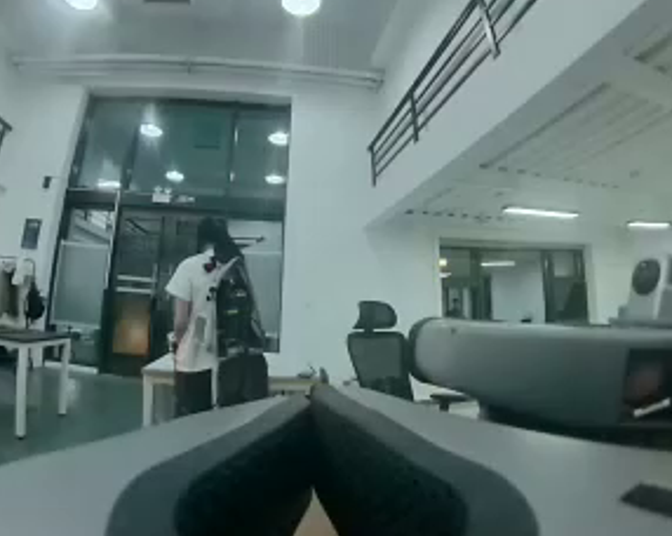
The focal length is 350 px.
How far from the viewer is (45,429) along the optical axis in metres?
2.171

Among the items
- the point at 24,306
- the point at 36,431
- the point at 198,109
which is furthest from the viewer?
the point at 198,109

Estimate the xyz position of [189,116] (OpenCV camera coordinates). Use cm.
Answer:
(-229.4, -235.5, 492.4)

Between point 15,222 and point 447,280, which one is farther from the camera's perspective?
point 447,280

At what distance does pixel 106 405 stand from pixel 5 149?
412.9 cm

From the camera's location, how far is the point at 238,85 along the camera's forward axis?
4.800 m

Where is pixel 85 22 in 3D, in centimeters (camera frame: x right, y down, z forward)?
(-370.7, -358.9, 374.7)

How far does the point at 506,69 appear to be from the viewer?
2168 millimetres

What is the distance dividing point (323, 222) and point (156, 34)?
12.565 feet

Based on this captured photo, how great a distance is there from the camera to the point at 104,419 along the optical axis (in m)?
2.670

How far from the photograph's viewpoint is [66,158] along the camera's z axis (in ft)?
13.616

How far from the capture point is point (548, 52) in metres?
1.737

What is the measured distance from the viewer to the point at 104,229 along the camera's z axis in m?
4.468

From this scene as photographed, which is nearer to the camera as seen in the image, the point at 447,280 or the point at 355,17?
the point at 355,17

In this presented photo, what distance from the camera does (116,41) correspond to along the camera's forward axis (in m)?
4.145

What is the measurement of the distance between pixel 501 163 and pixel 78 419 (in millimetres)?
4589

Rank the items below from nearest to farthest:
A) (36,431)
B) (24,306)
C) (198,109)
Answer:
(36,431), (24,306), (198,109)

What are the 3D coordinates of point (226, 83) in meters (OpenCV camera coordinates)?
(-1.644, -2.793, 4.755)

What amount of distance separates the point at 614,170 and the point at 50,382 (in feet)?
22.146

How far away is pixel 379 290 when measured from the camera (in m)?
5.074

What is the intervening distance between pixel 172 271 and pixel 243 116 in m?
2.646

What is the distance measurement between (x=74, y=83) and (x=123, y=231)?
2557 mm

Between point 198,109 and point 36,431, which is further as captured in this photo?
point 198,109
